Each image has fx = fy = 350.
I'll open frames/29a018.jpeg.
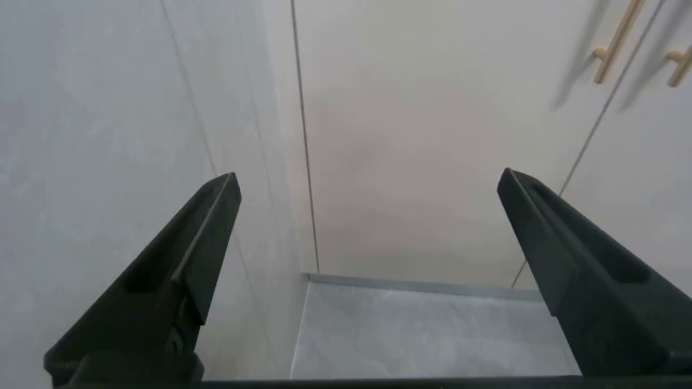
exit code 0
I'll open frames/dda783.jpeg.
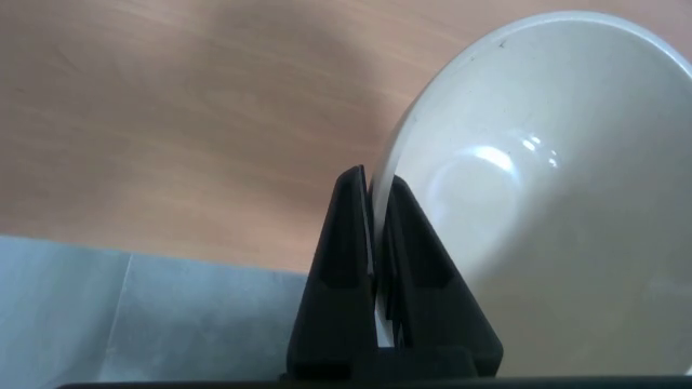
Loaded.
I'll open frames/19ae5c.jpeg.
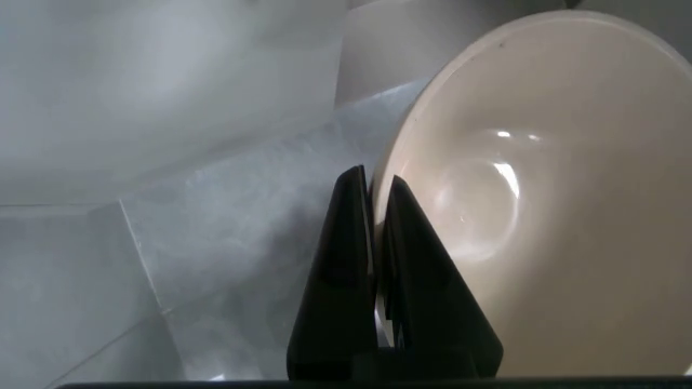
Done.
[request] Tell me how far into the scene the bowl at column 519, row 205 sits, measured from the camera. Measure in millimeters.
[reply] approximately 176 millimeters
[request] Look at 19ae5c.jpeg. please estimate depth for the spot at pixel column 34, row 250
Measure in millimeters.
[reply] approximately 463 millimeters
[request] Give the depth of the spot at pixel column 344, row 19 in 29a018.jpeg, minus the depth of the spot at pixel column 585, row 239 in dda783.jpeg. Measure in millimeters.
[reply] 321 millimeters
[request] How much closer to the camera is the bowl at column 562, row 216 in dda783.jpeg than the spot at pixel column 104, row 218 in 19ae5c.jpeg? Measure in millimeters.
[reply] 438 millimeters
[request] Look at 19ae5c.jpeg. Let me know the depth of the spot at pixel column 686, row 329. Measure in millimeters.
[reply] approximately 128 millimeters
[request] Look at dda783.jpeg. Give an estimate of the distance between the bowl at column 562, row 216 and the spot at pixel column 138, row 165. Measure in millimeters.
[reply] approximately 257 millimeters
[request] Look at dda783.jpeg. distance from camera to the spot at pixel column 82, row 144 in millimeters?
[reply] approximately 222 millimeters
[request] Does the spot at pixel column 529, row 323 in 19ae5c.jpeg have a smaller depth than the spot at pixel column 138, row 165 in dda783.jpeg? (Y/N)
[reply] Y
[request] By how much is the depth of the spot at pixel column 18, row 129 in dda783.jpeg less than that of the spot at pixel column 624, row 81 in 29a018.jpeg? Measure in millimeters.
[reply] 316 millimeters
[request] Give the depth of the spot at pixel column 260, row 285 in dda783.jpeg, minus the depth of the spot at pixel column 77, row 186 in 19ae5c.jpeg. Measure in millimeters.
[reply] 551 millimeters
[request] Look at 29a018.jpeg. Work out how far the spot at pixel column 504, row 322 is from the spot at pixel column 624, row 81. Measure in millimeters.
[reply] approximately 549 millimeters
